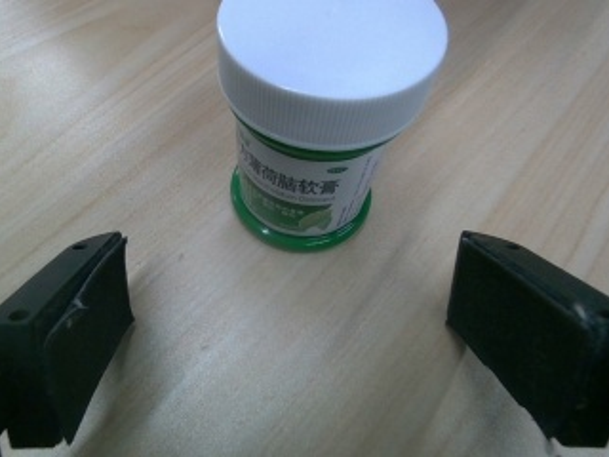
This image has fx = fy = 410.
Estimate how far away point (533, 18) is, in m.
0.159
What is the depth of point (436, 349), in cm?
9.9
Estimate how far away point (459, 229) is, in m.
0.114
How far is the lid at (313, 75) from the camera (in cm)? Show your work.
Physical size ≈ 3.5 cm
Edges: (219, 75), (432, 75)
Size in the image = 432 - 219 = 213 px
Depth = focal length * physical size / size in the image = 410 * 3.5 / 213 = 6.7 cm
